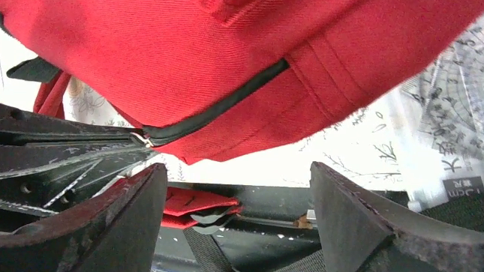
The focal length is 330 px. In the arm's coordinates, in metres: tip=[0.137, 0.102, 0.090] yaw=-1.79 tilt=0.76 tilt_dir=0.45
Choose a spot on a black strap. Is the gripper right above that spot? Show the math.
Black strap: pixel (482, 213)
Going straight down, the gripper lands at: (304, 121)
Offset right in the image ≈ 0.105 m
Offset up in the image ≈ -0.034 m
Image right, in the arm's axes = (cos(yaw), sin(yaw)) = (cos(-1.79), sin(-1.79)) = (-0.217, -0.976)
Image up, in the arm's axes = (-sin(yaw), cos(yaw)) = (0.976, -0.217)
Move = offset right · image right + offset up · image up = 0.105 · (-0.217, -0.976) + (-0.034) · (0.976, -0.217) = (-0.056, -0.095) m
New position = tip + move = (0.137, 0.102) + (-0.056, -0.095) = (0.081, 0.007) m
Distance to move = √((-0.056)² + (-0.095)²) = 0.110 m
Lined up (within 0.02 m)? 0.110 ≥ 0.02, so no
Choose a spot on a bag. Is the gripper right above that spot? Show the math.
Bag: pixel (299, 16)
Going straight down, the gripper lands at: (304, 121)
Offset right in the image ≈ 0.018 m
Offset up in the image ≈ 0.066 m
Image right, in the arm's axes = (cos(yaw), sin(yaw)) = (cos(-1.79), sin(-1.79)) = (-0.217, -0.976)
Image up, in the arm's axes = (-sin(yaw), cos(yaw)) = (0.976, -0.217)
Move = offset right · image right + offset up · image up = 0.018 · (-0.217, -0.976) + 0.066 · (0.976, -0.217) = (0.061, -0.032) m
New position = tip + move = (0.137, 0.102) + (0.061, -0.032) = (0.198, 0.070) m
Distance to move = √(0.061² + (-0.032)²) = 0.069 m
Lined up (within 0.02 m)? 0.069 ≥ 0.02, so no
